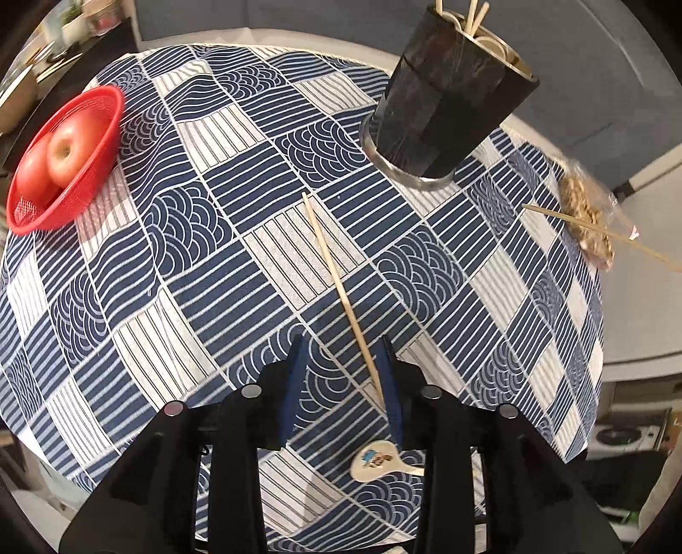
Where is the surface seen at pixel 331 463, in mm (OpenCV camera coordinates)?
(-6, 148, 171)

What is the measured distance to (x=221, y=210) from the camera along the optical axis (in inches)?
7.74

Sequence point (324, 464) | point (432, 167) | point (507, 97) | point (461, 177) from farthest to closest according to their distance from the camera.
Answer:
1. point (461, 177)
2. point (432, 167)
3. point (324, 464)
4. point (507, 97)

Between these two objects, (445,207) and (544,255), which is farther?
(544,255)

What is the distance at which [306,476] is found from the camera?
163 mm

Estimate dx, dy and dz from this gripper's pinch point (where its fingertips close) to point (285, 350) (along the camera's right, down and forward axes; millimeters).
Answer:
(-40, 19, 55)

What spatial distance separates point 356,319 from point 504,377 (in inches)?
7.14

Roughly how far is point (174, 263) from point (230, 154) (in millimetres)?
112

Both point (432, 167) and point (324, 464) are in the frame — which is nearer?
point (324, 464)

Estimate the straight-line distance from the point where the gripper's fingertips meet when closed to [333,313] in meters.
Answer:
0.070

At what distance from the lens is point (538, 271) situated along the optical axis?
27.4 cm

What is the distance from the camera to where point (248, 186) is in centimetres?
20.7

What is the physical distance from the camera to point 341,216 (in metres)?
0.221

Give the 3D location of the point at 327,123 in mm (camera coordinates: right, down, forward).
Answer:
(-12, -162, 242)

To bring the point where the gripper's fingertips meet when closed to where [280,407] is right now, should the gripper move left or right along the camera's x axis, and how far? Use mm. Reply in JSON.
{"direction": "left", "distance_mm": 18}

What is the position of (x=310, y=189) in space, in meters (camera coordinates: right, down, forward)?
(-0.025, -0.076, 0.220)

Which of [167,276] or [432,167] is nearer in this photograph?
[167,276]

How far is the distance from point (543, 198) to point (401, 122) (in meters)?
0.309

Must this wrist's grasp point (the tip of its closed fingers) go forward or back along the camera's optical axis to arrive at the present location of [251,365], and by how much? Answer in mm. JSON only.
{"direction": "forward", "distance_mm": 46}

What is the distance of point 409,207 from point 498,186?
0.528 ft

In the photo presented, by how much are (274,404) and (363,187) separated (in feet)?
0.677

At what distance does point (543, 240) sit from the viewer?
0.959 feet

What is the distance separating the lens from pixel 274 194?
211mm

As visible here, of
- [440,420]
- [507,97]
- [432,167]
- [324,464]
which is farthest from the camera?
[432,167]

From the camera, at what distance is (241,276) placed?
18.9 cm

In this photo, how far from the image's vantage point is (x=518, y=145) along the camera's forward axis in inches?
13.32

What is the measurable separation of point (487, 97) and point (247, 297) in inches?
9.07
